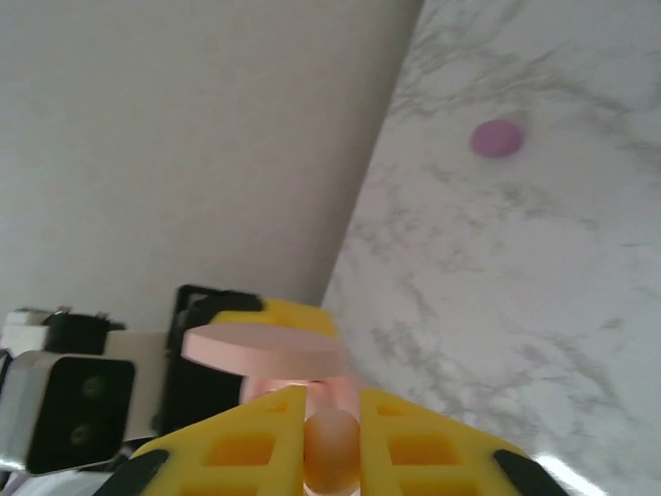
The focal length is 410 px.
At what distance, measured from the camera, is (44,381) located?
14.5cm

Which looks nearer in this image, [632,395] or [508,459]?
[508,459]

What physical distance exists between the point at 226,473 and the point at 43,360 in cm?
12.9

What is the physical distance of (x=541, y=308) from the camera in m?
0.41

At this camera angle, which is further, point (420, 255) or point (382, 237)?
point (382, 237)

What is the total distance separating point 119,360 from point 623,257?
399mm

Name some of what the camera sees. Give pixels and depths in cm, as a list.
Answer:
- case lid (263, 349): 11.2 cm
- purple disc (497, 137): 47.2 cm

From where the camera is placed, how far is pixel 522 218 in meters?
0.45

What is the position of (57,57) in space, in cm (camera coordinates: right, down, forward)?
(-35.8, -25.4, 52.8)

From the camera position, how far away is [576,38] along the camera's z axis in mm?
438

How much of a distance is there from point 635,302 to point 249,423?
1.272ft

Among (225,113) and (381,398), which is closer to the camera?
(381,398)

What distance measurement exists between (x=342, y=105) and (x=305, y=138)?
0.311ft

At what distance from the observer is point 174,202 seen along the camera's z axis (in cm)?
65.3

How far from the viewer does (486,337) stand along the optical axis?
1.516 feet

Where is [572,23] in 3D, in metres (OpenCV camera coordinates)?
(0.267, -0.251, 0.445)

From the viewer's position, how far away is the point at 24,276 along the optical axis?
0.58 meters

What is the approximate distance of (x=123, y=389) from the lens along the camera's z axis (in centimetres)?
17.2
